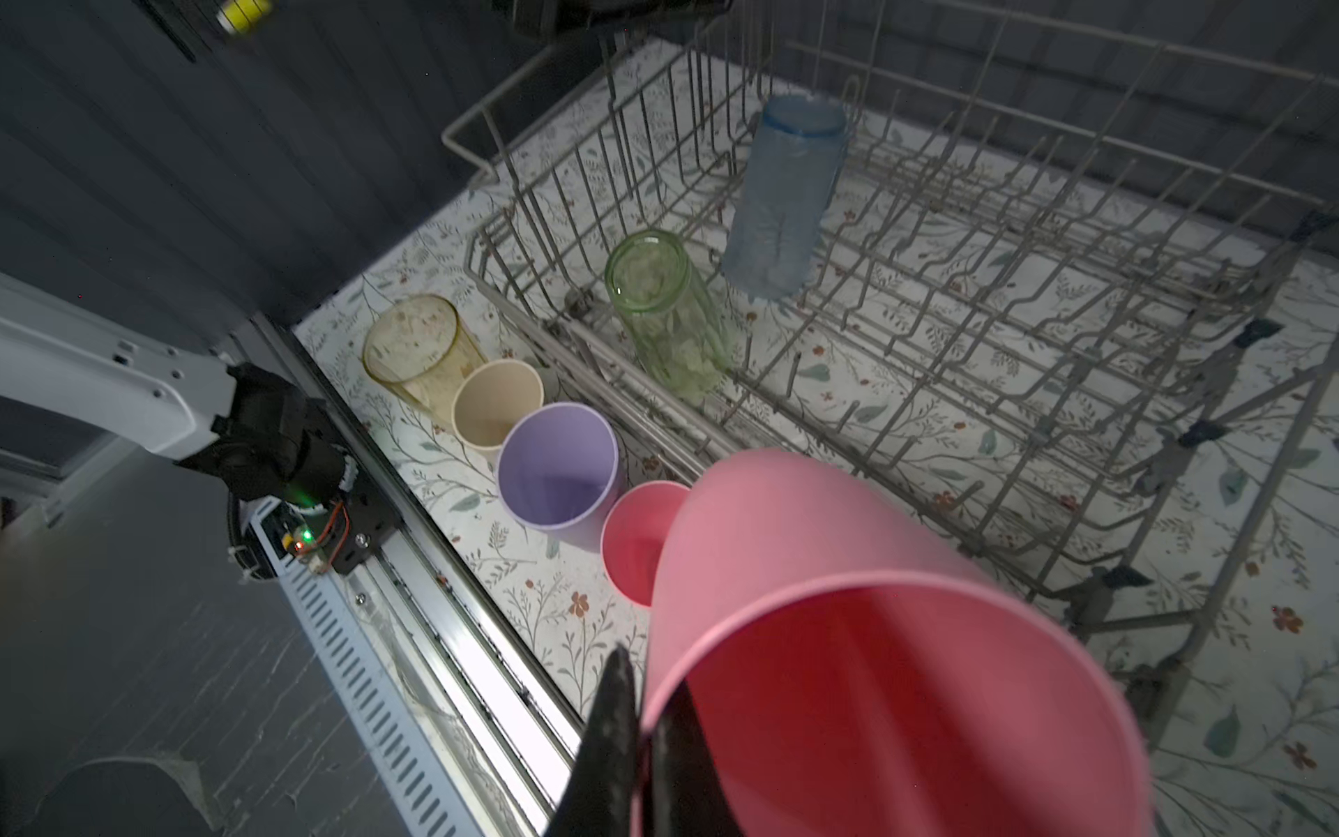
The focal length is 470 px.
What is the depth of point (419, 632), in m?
0.41
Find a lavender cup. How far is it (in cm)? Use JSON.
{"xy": [560, 475], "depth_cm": 39.6}
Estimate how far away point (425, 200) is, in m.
0.73
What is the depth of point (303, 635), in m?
0.43
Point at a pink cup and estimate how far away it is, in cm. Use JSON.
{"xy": [644, 513], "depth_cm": 35.4}
